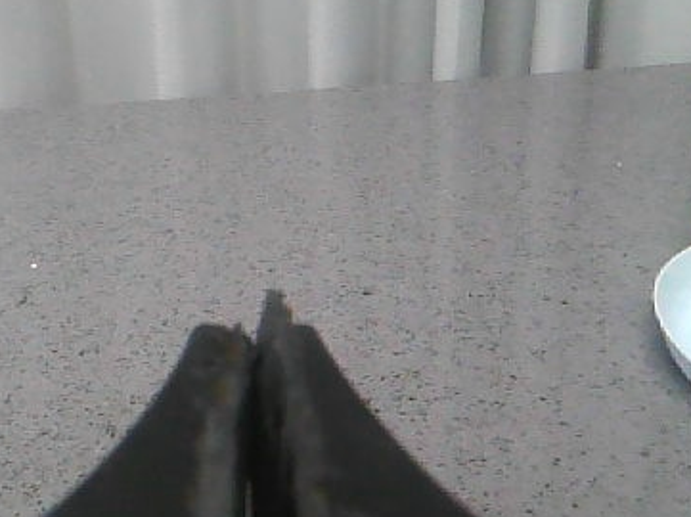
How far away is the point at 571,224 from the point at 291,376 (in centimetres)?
47.9

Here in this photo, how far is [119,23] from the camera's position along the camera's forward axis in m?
0.75

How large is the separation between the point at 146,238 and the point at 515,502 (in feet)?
0.91

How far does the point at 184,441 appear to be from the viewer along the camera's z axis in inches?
3.51

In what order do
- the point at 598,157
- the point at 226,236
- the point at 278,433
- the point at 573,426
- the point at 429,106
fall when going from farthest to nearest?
the point at 429,106, the point at 598,157, the point at 226,236, the point at 573,426, the point at 278,433

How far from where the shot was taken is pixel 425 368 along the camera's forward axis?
436mm

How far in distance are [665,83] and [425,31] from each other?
0.646 ft

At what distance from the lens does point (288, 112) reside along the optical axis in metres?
0.74

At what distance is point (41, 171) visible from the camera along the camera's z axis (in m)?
0.64

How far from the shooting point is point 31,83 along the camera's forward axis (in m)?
0.76

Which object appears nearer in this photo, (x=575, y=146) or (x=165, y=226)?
(x=165, y=226)

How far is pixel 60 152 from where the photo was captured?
66.7cm

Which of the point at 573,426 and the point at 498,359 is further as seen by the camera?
the point at 498,359

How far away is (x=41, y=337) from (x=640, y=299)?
29.8 centimetres

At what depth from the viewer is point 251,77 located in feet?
2.60

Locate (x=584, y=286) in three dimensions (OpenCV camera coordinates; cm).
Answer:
(12.2, 1.3, 50.1)

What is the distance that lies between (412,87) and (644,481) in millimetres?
473

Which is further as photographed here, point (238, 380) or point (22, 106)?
point (22, 106)

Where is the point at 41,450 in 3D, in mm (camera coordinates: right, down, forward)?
(-125, 79, 384)

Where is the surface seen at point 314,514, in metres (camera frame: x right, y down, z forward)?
(-0.003, 0.021, 0.080)

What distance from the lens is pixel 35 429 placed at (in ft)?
1.30

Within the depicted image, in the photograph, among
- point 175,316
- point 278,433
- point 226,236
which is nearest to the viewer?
point 278,433

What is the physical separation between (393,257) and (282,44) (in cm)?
31.9
